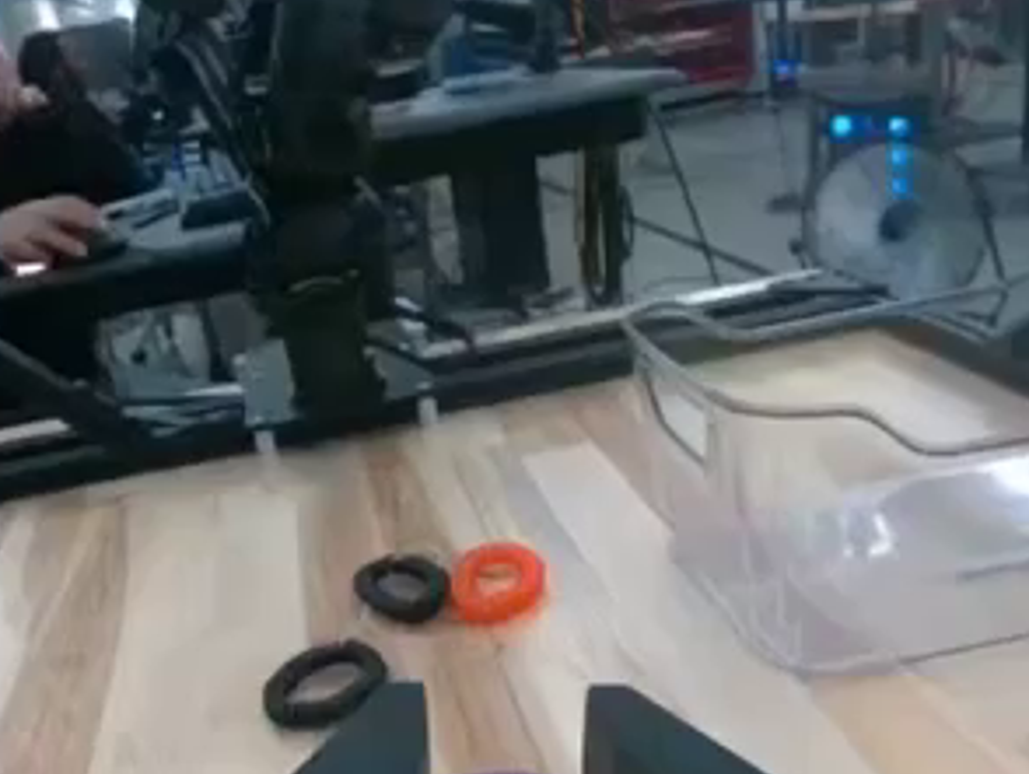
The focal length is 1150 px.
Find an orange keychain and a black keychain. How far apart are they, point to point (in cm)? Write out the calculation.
Orange keychain: at (484, 604), depth ~ 48.3 cm
Black keychain: at (292, 712), depth ~ 43.4 cm
Gap across the image ~ 8.5 cm
Depth gap = 48.3 - 43.4 = 4.9 cm
Total distance = sqrt(gap across the image**2 + depth gap**2) = sqrt(8.5**2 + 4.9**2) = 9.8 cm
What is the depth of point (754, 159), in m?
3.982
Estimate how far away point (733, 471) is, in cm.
39.5
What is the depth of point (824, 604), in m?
0.450
